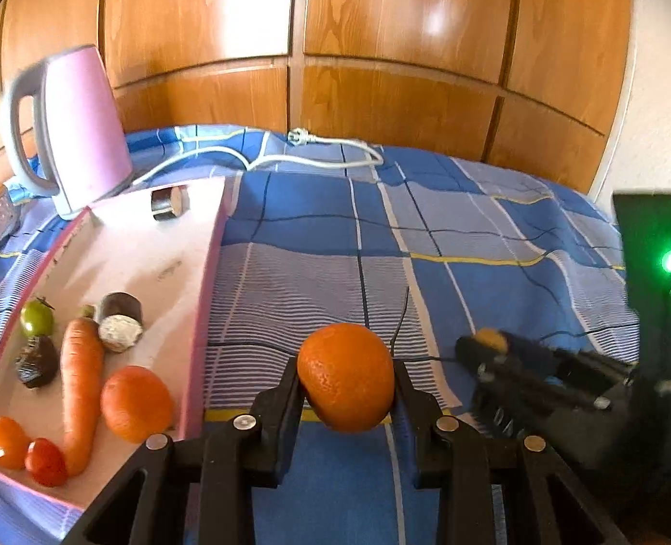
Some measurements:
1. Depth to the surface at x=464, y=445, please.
Approximately 63 mm.
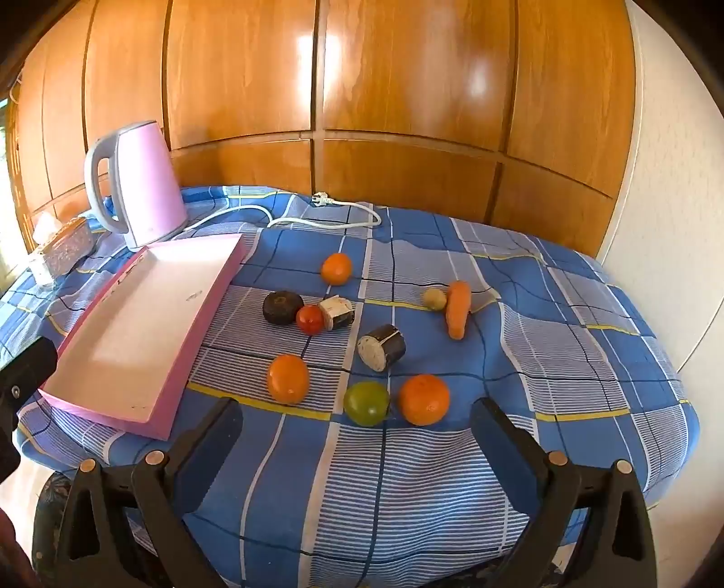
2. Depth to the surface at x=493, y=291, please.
Approximately 325 mm.
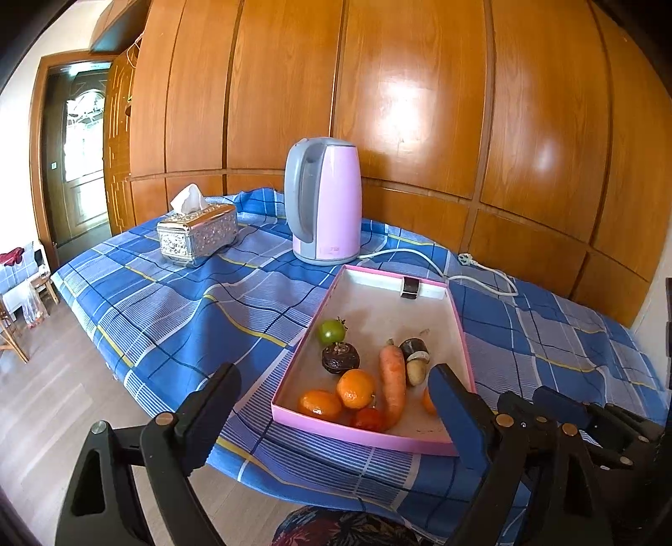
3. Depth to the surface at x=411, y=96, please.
Approximately 463 mm.
